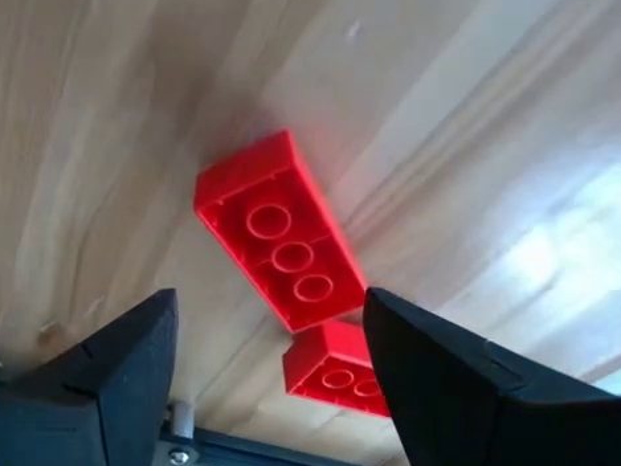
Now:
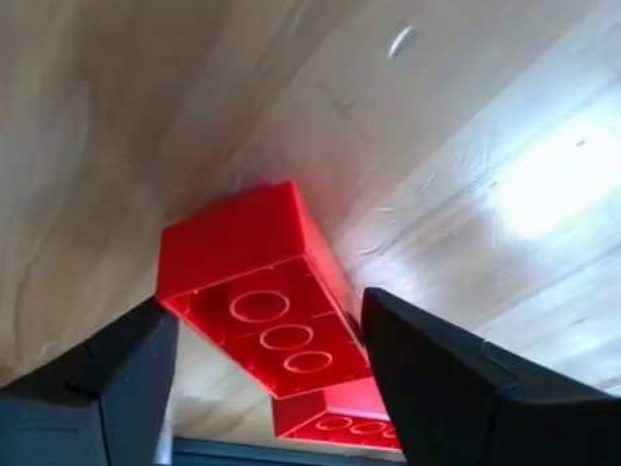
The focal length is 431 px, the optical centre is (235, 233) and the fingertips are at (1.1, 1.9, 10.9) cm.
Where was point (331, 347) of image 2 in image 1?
[330, 272]
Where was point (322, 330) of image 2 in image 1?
[321, 254]
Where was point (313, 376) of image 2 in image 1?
[318, 306]
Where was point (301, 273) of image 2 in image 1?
[298, 188]
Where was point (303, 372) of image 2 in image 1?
[310, 301]
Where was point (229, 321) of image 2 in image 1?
[247, 237]
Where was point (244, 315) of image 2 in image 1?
[257, 231]
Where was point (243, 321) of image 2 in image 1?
[257, 237]
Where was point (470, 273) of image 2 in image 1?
[439, 232]
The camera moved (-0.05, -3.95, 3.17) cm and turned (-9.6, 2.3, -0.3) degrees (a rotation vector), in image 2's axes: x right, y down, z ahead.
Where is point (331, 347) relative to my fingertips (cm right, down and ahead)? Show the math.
Match in image 1: (330, 272)
Lens distortion: small
With the camera's turn undone = (330, 272) rotated by (9.6, -2.3, 0.3) degrees = (312, 200)
Disparity in y = 200 - 347 = -147 px
Pixels from centre = 200 - 233 = -33 px
Depth = (focal length * move down - pixels from centre * move ahead) / disparity = (431 * (-3.95) - (-33) * 3.17) / (-147) = (-1702.45 - (-104.61)) / (-147) = -1597.84 / (-147) = 10.9 cm
Right of the camera = (x - centre x) * depth / focal length = (331 - 235) * 10.9 / 431 = 2.4 cm
Down from the camera = (y - centre y) * depth / focal length = (347 - 233) * 10.9 / 431 = 2.9 cm
From the fingertips = (right, down, depth) - fingertips = (2.4, 2.9, 10.9) - (1.1, 1.9, 10.9) = (1.3, 1.0, 0.0) cm
Between the fingers? yes
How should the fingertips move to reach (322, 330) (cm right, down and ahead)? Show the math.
Match in image 1: (321, 254)
Lens distortion: small
With the camera's turn undone = (321, 254) rotated by (9.6, -2.3, 0.3) degrees = (304, 182)
Disparity in y = 182 - 330 = -148 px
Pixels from centre = 182 - 233 = -51 px
Depth = (focal length * move down - pixels from centre * move ahead) / disparity = (431 * (-3.95) - (-51) * 3.17) / (-148) = (-1702.45 - (-161.67)) / (-148) = -1540.78 / (-148) = 10.4 cm
Right of the camera = (x - centre x) * depth / focal length = (322 - 235) * 10.4 / 431 = 2.1 cm
Down from the camera = (y - centre y) * depth / focal length = (330 - 233) * 10.4 / 431 = 2.3 cm
From the fingertips = (right, down, depth) - fingertips = (2.1, 2.3, 10.4) - (1.1, 1.9, 10.9) = (1.0, 0.4, -0.5) cm
Between the fingers? yes
